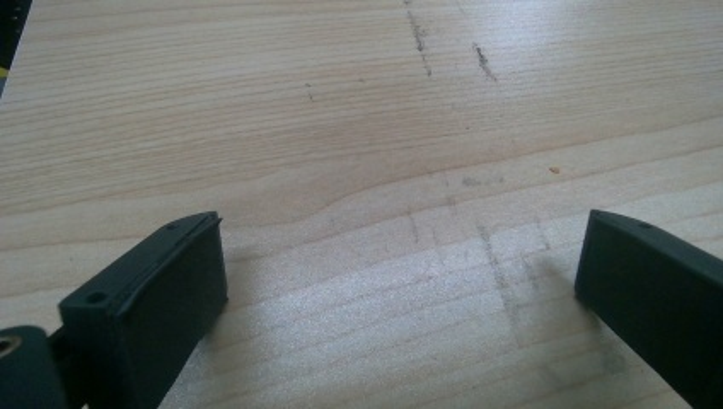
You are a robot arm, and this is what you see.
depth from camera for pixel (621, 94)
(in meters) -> The camera is 0.128 m from pixel (621, 94).
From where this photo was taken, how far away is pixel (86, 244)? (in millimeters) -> 104 mm or so.
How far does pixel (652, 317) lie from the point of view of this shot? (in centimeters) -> Somewhere near 6.9 cm.
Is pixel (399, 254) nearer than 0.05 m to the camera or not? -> No
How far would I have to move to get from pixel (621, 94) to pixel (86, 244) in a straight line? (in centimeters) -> About 17.7 cm apart.
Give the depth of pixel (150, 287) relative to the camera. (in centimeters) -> I'd say 6.0 cm.
